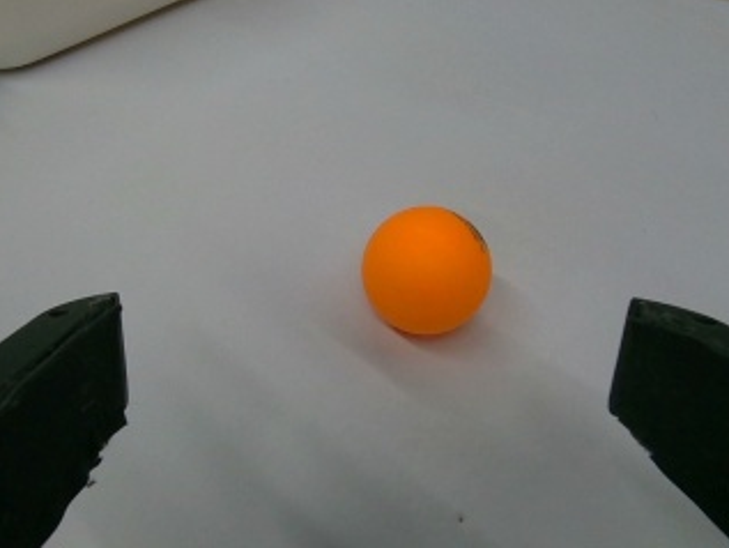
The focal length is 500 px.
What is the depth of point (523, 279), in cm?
17.7
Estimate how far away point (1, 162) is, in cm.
24.2
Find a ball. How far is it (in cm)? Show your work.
Position in the image: (426, 270)
Edges: (426, 206), (426, 337)
Size in pixels = 337 − 206 = 131 px
True size ≈ 4.0 cm
Distance from the camera = focal length × true size ÷ size in pixels = 500 × 4.0 ÷ 131 = 15.3 cm
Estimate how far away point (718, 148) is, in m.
0.217
